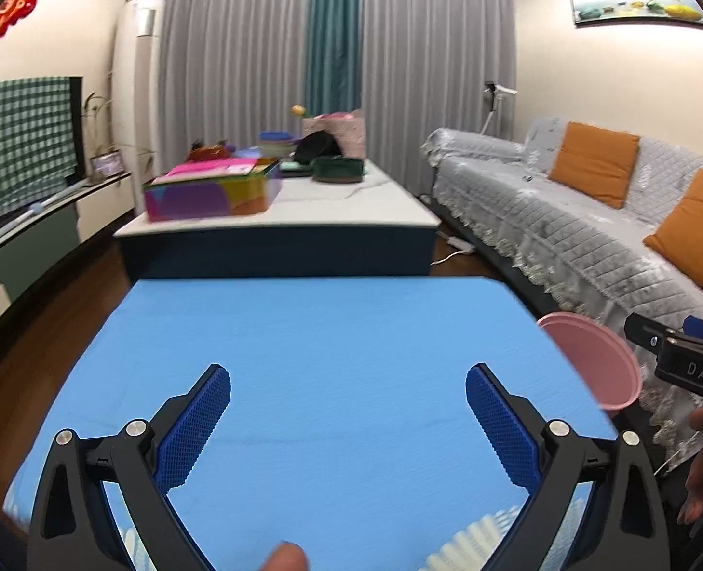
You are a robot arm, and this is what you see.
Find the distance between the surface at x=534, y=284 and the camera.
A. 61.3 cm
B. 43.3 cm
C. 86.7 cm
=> C.
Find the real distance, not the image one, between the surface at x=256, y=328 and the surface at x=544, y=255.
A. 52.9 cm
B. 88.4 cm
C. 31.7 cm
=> B.
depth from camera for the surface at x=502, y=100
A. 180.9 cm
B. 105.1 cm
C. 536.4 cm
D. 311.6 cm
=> A.
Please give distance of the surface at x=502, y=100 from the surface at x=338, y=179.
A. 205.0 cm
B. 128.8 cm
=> A.
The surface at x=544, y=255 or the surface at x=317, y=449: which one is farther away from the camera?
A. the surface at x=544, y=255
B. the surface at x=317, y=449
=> A.
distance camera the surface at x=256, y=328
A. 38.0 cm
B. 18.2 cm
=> A.
